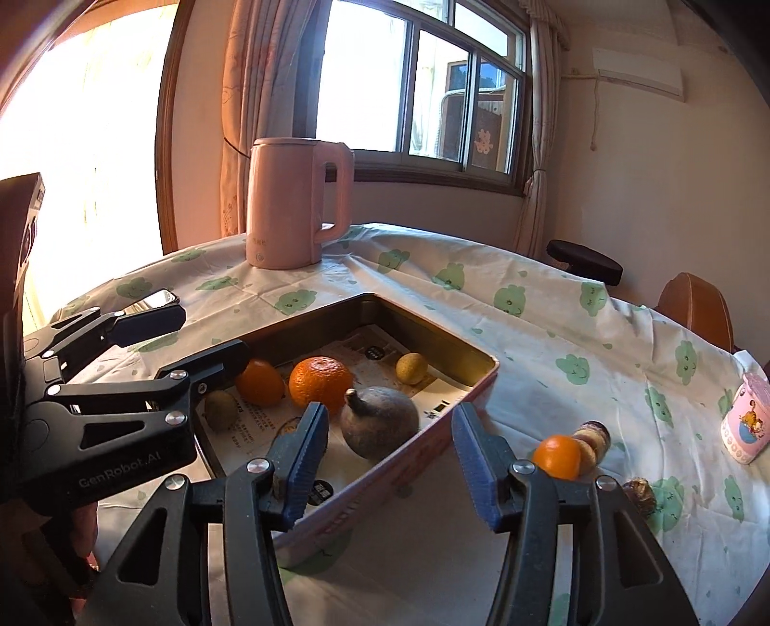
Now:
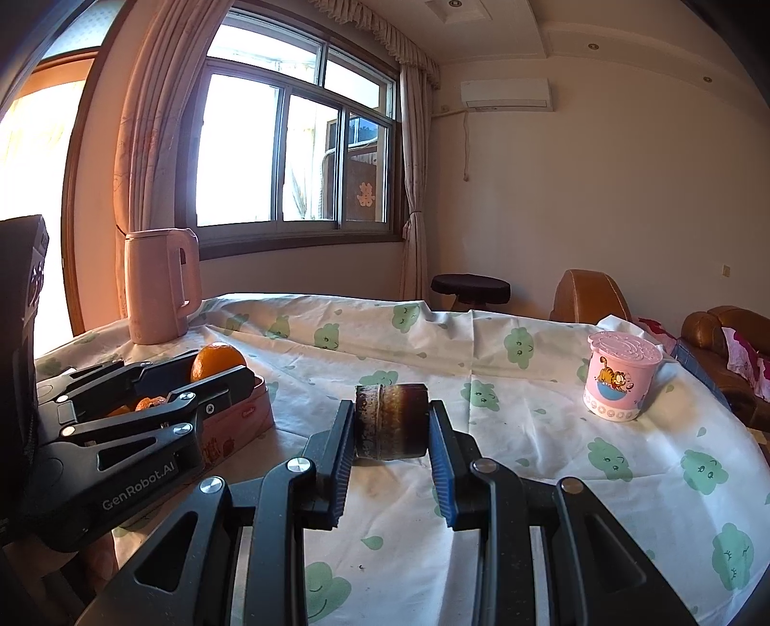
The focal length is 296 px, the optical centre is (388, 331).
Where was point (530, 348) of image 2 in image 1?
[693, 366]
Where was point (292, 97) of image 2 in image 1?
[422, 32]
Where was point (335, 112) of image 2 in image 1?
[464, 54]
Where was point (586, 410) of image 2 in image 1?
[722, 443]
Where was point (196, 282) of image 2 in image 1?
[346, 203]
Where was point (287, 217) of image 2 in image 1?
[411, 151]
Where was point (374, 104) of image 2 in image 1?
[504, 53]
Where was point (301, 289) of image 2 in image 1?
[419, 226]
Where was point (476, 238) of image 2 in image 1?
[595, 211]
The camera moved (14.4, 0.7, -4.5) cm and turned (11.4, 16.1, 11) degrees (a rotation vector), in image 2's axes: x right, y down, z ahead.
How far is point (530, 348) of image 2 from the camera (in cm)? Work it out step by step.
Match in image 1: (693, 366)
Lens distortion: too large to triangulate
Depth by eye ≈ 37.6 cm
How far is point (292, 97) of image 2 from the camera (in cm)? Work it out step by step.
Match in image 1: (422, 32)
Lens distortion: too large to triangulate
Depth by eye ≈ 129.0 cm
